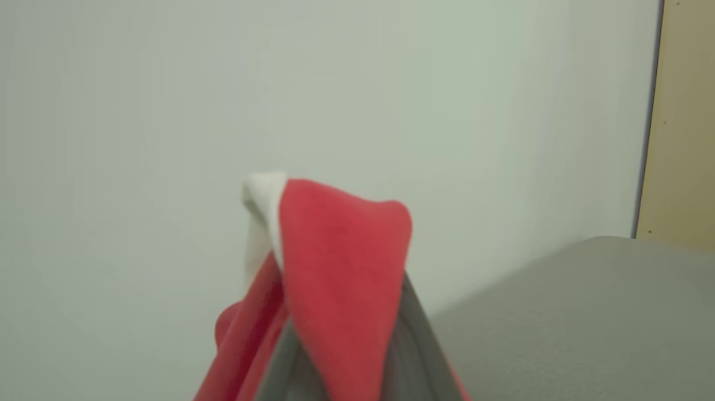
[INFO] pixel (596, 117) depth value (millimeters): 1250
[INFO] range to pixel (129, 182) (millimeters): 448
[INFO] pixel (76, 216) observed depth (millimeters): 420
